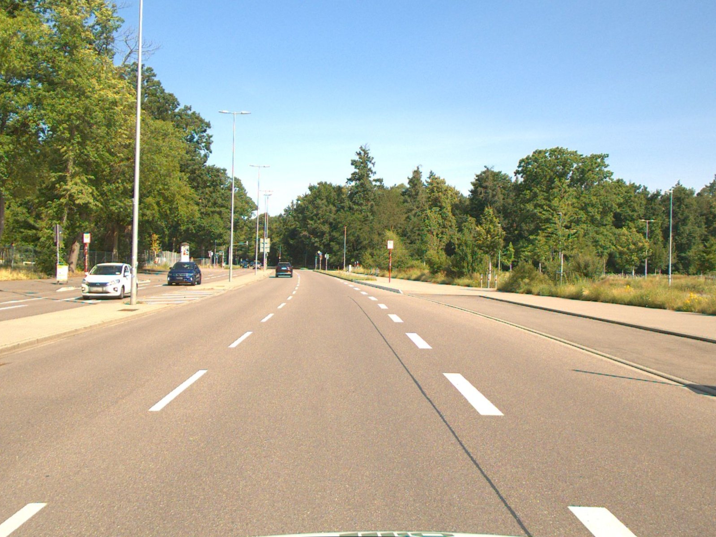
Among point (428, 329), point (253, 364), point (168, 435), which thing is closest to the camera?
point (168, 435)

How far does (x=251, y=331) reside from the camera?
15.9 meters

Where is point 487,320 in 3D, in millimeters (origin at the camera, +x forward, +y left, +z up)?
(19619, -3502, -1341)

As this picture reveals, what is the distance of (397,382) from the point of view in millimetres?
9190

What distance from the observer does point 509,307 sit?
25378 millimetres

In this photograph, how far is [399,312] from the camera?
22.4 metres

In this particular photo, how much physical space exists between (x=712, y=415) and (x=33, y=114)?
1583 inches

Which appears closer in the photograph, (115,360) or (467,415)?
(467,415)

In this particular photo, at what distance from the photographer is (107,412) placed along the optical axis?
7373mm

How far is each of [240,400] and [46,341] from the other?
7750 mm

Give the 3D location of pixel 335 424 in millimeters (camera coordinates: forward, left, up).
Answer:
(6844, 216, -1405)

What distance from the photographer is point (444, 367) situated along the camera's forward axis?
1065cm

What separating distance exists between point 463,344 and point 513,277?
99.9 feet

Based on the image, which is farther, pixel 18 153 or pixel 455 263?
pixel 455 263

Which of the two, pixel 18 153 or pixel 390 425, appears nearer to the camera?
pixel 390 425

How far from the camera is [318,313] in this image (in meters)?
21.5

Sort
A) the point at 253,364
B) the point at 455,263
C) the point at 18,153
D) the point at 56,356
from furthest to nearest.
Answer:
the point at 455,263, the point at 18,153, the point at 56,356, the point at 253,364

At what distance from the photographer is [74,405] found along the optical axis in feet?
25.4

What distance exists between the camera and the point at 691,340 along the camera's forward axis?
1486cm

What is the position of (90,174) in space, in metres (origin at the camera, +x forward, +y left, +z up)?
(57.49, 21.30, 7.13)

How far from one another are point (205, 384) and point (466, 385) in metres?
3.25

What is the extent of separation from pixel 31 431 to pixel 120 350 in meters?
6.19

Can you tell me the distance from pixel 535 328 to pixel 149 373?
34.0 ft
